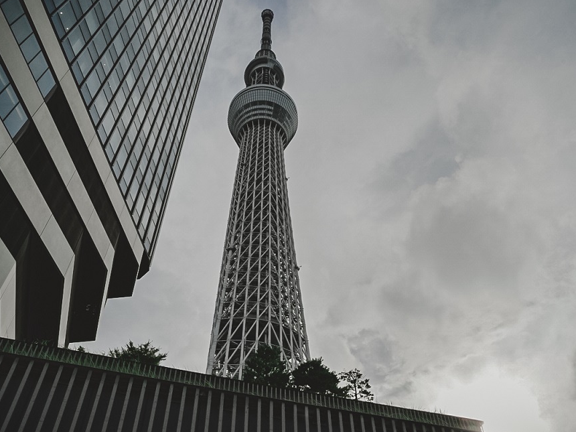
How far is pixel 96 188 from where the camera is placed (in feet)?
86.7

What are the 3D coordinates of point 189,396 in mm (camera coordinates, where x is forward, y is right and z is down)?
(10207, -2198, 4030)

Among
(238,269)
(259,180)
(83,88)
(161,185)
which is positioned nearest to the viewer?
(83,88)

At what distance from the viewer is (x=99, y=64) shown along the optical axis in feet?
87.3

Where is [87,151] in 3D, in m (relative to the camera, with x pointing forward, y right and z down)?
(25.29, -10.98, -3.52)

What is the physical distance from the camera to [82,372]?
384 inches

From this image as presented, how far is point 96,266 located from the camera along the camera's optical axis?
27.7 metres

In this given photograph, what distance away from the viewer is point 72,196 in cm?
2439

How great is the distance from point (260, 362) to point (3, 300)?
12365 millimetres

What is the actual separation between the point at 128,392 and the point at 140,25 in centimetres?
2851

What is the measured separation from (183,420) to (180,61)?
1456 inches

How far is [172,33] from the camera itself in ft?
126

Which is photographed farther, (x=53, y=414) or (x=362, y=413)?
(x=362, y=413)

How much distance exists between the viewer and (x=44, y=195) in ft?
74.5

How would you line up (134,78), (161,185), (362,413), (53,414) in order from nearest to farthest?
1. (53,414)
2. (362,413)
3. (134,78)
4. (161,185)

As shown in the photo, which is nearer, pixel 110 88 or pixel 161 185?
pixel 110 88

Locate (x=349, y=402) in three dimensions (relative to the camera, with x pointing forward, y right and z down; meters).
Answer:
(13.95, 1.90, 5.76)

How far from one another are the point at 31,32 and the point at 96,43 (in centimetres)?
514

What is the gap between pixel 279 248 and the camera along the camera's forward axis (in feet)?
189

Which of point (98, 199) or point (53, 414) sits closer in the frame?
point (53, 414)

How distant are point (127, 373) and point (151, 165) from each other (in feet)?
86.2

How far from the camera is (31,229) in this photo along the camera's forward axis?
2197 cm

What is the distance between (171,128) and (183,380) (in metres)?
30.4
